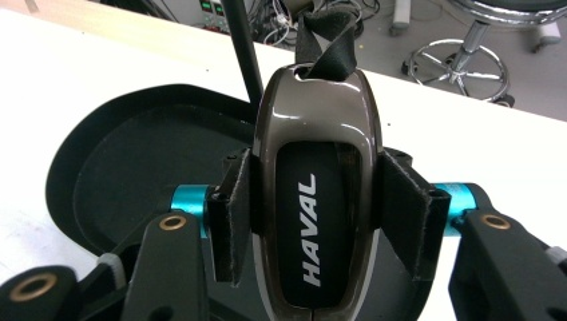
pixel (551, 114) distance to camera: 108.7 cm
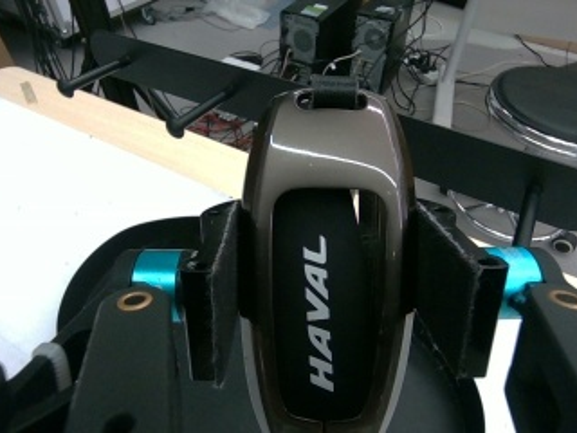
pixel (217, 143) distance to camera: 47.7 cm
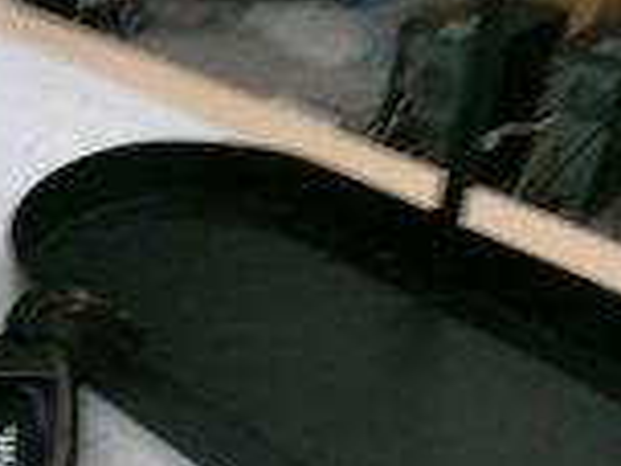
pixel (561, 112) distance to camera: 175.6 cm
